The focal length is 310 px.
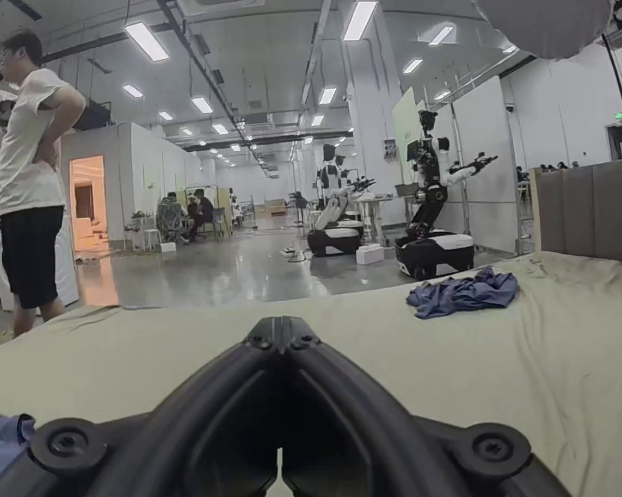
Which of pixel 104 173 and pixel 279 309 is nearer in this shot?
pixel 279 309

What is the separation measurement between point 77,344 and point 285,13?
23.312 ft

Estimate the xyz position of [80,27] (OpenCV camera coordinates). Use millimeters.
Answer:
(-4668, -4265, 3881)

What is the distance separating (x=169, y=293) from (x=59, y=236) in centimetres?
123.5

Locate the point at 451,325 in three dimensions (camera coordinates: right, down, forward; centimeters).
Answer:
(34.8, 20.3, 71.7)

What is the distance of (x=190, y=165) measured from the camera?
7.317 m

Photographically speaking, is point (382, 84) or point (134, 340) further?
point (382, 84)

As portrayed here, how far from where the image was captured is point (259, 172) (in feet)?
24.521

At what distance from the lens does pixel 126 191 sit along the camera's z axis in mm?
6058

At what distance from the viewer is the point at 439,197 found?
268.2 centimetres

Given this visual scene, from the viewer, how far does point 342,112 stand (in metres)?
7.358

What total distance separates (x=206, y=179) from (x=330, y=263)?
4.990 meters

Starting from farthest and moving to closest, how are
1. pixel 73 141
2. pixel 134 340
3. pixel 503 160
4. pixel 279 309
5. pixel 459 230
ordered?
1. pixel 73 141
2. pixel 459 230
3. pixel 503 160
4. pixel 279 309
5. pixel 134 340

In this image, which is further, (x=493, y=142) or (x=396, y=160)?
(x=396, y=160)

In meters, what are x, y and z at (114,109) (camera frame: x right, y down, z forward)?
(-4.893, -3.286, 6.056)

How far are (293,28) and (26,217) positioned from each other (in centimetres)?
701.2

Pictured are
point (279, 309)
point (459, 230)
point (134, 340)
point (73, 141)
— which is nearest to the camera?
point (134, 340)

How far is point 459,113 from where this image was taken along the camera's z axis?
312.4cm

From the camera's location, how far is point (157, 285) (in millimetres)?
3267

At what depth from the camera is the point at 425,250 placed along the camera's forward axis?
2.570 meters

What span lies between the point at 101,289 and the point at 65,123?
278.9 cm

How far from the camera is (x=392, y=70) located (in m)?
5.805

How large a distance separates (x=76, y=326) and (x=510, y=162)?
3.263 metres
